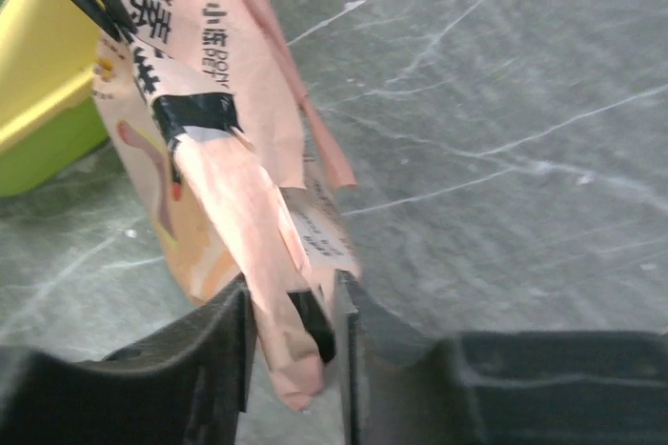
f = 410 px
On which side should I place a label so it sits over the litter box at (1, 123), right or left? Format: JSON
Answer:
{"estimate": "left"}
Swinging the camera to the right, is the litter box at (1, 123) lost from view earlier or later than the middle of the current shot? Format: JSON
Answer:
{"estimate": "earlier"}
